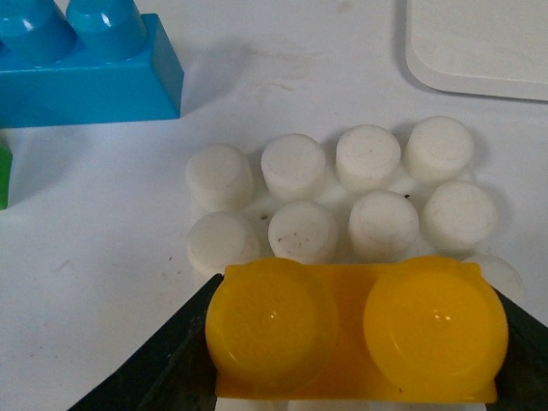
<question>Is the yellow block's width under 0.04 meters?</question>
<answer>Yes</answer>
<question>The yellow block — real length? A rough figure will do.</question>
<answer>Around 0.06 meters</answer>
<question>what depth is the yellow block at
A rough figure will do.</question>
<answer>Around 0.07 meters</answer>
